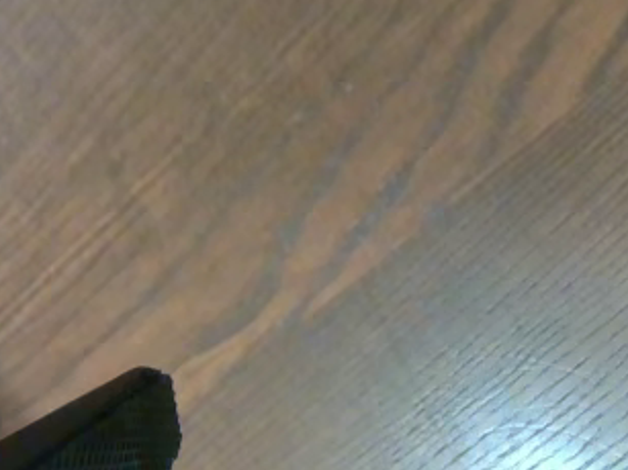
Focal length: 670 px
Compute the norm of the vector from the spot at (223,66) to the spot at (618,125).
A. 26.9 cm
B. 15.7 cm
B
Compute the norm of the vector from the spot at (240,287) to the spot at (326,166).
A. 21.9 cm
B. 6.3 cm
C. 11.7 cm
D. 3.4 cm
B
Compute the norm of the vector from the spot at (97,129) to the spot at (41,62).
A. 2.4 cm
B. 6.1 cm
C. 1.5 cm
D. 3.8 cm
D
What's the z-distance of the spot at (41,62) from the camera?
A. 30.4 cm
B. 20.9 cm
A
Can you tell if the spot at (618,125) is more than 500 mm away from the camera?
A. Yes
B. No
B
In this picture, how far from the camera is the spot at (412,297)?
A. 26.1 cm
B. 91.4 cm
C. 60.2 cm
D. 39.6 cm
A
